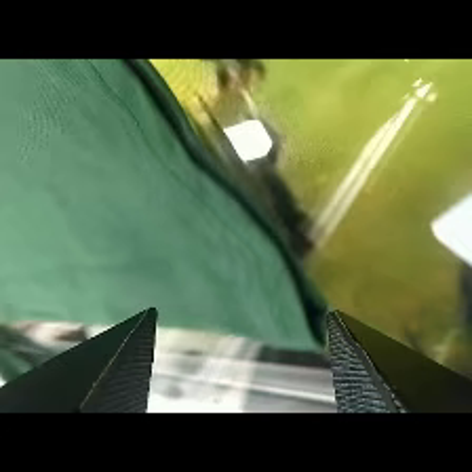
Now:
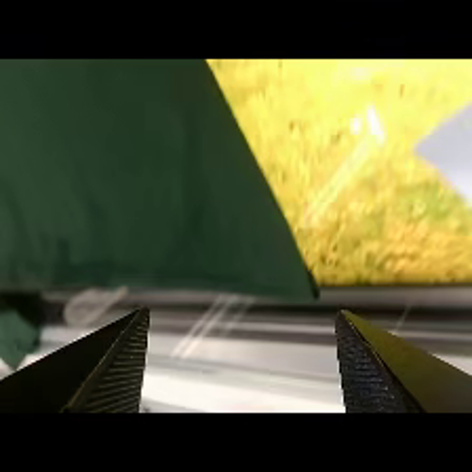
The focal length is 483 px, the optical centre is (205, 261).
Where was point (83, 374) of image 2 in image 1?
on the gripper
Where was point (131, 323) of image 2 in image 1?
on the gripper
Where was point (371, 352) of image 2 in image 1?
on the gripper
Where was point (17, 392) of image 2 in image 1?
on the gripper
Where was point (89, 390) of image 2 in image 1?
on the gripper
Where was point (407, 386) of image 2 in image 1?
on the gripper
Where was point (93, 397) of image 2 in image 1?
on the gripper
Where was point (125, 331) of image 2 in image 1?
on the gripper
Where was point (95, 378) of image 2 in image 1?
on the gripper
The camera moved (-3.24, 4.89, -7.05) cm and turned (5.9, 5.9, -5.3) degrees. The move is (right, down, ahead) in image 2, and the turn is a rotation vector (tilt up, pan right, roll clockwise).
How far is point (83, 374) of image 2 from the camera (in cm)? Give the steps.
In image 1: it moves with the camera, so can't triangulate
Depth by eye ≈ 13.0 cm
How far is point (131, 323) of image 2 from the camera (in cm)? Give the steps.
In image 1: it moves with the camera, so can't triangulate
Depth by eye ≈ 15.6 cm
